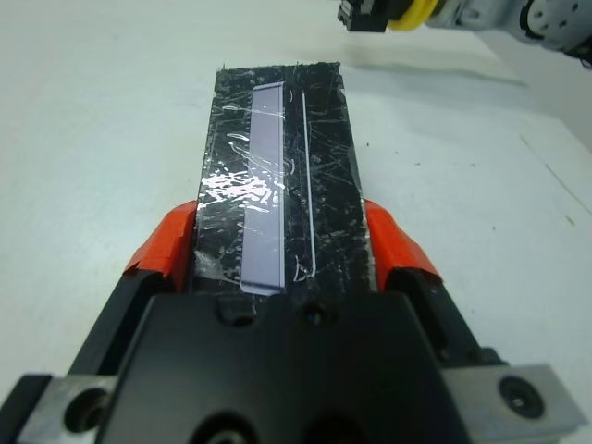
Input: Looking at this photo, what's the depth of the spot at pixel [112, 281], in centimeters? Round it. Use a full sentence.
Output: Seen from the camera, the spot at pixel [112, 281] lies at a depth of 11 centimeters.
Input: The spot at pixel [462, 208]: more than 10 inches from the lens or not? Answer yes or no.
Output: no
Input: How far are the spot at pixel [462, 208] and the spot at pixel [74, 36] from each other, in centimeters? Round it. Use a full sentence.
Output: Between the spot at pixel [462, 208] and the spot at pixel [74, 36], the distance is 32 centimeters.
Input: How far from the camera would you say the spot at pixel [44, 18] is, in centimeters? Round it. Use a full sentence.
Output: From the viewpoint of this photo, the spot at pixel [44, 18] is 25 centimeters away.
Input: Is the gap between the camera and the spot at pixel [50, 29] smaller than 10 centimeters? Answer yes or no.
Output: no
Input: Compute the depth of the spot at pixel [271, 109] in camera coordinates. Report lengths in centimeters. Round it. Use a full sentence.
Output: The spot at pixel [271, 109] lies at roughly 13 centimeters from the camera.
